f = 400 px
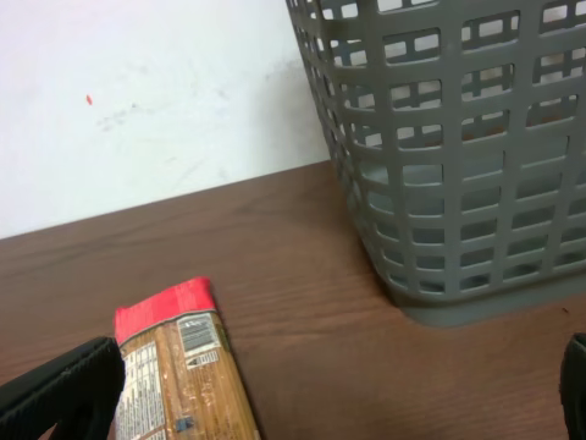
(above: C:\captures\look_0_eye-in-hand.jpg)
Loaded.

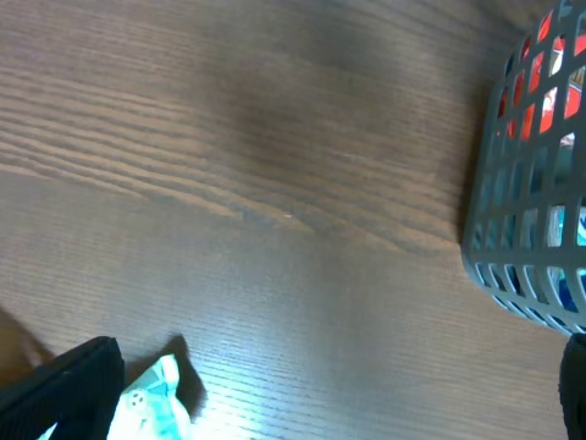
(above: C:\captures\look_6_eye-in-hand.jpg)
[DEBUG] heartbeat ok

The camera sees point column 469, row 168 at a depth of 34.2 cm.
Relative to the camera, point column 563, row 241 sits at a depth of 18.1 cm.
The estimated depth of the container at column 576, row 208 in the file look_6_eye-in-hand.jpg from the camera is 17.5 cm.
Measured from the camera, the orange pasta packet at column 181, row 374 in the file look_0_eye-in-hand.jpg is 27.8 cm away.
